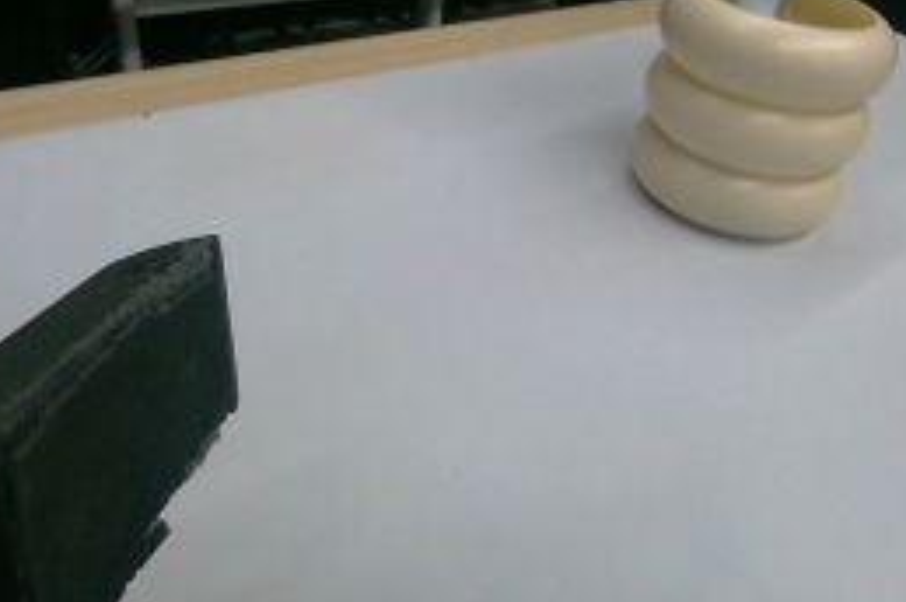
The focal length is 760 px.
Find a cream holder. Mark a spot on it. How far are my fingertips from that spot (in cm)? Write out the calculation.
Where the fingertips would meet: pixel (600, 264), depth ≈ 11.4 cm
Cream holder: pixel (753, 127), depth ≈ 31.7 cm
Forward = object depth - fingertip depth = 31.7 - 11.4 = 20.3 cm
Right of the fingertips ≈ 8.1 cm
Down from the fingertips ≈ -4.3 cm
Distance = √(forward² + right² + down²) = √(20.3² + 8.1² + (-4.3)²) = 22.3 cm
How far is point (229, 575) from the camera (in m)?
0.191
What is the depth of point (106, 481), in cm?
6.5
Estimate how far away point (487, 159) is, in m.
0.381
